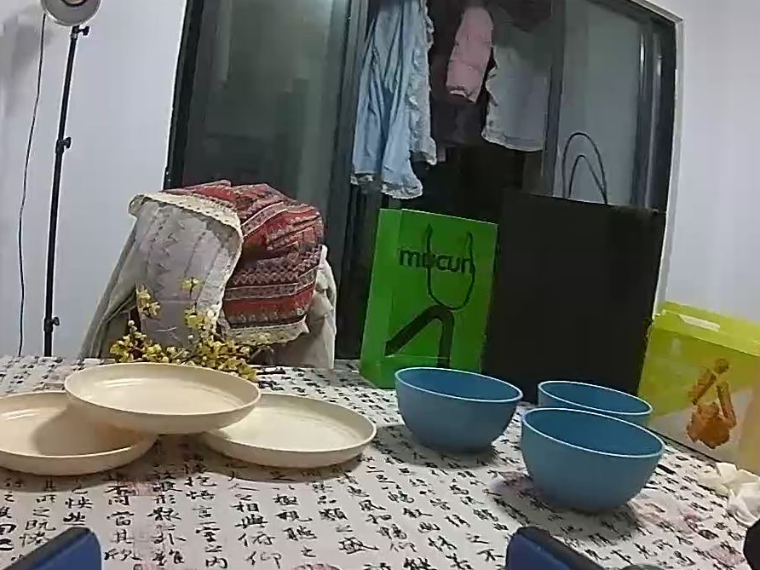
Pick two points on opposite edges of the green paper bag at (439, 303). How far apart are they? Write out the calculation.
True size ~ 19.3 cm
Edge pixels: (369, 295), (488, 310)
Size in the image = sqrt((488 - 369)**2 + (310 - 295)**2) = 120 px
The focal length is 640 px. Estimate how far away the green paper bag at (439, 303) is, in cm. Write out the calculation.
Distance from the camera = focal length * true size / size in the image = 640 * 19.3 / 120 = 102.9 cm
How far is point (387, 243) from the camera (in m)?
0.97
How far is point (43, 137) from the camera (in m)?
1.84
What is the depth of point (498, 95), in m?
3.14
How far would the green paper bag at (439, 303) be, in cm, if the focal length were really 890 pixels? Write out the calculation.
Distance from the camera = focal length * true size / size in the image = 890 * 19.3 / 120 = 143.1 cm
